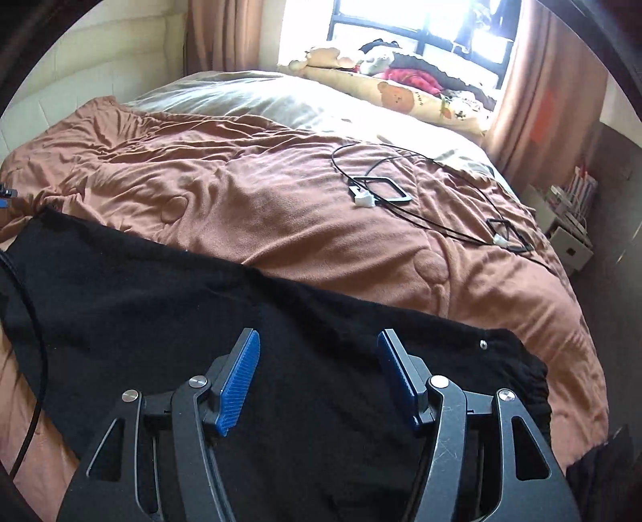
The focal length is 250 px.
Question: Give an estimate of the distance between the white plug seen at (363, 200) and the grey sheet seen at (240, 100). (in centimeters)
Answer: roughly 57.3 centimeters

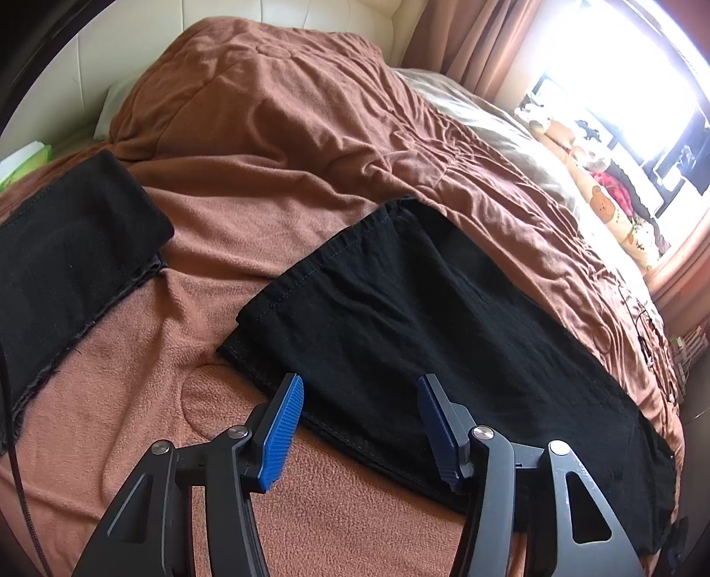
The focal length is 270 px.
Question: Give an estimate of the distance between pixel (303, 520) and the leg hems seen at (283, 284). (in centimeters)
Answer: roughly 15.4 centimeters

